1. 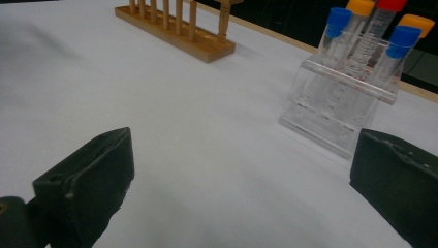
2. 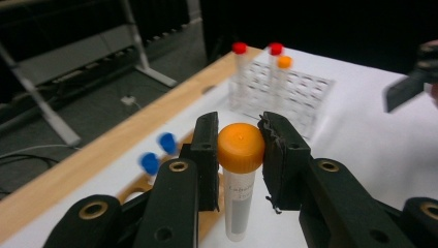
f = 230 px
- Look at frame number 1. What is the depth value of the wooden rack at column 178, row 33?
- It's roughly 0.354 m from the lens.
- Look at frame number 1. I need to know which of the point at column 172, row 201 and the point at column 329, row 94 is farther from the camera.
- I think the point at column 329, row 94.
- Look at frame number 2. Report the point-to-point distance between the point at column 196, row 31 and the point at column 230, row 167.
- Close to 2.606 m.
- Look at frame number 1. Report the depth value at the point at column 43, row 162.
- The point at column 43, row 162 sits about 0.173 m away.
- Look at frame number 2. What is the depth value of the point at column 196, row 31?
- Approximately 2.465 m.
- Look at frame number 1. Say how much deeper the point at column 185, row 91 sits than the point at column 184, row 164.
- The point at column 185, row 91 is farther by 0.081 m.
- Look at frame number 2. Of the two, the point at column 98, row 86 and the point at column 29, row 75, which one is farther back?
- I'd go with the point at column 98, row 86.
